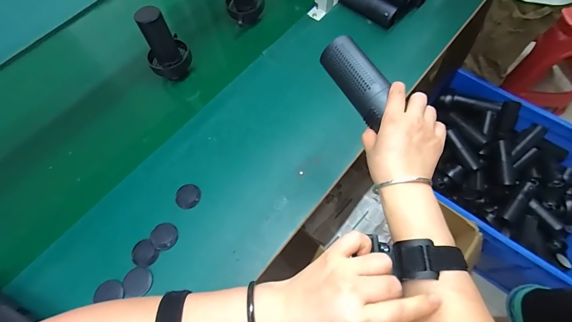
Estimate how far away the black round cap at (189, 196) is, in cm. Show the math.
Edge pixels: (175, 196), (201, 196)
True size ≈ 5.3 cm
Apparent size = 201 − 175 = 26 px
Focal length ≈ 300 px
Depth = focal length × true size ÷ apparent size = 300 × 5.3 ÷ 26 = 61.2 cm
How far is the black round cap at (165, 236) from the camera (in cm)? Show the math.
Edge pixels: (149, 237), (178, 237)
True size ≈ 5.5 cm
Apparent size = 178 − 149 = 29 px
Depth = focal length × true size ÷ apparent size = 300 × 5.5 ÷ 29 = 56.9 cm
